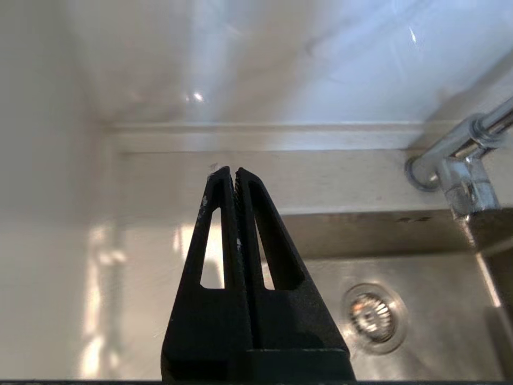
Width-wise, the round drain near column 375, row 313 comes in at 11.1 cm.
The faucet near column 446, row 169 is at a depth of 43.9 cm.
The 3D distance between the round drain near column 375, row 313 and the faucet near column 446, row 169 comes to 30.8 cm.
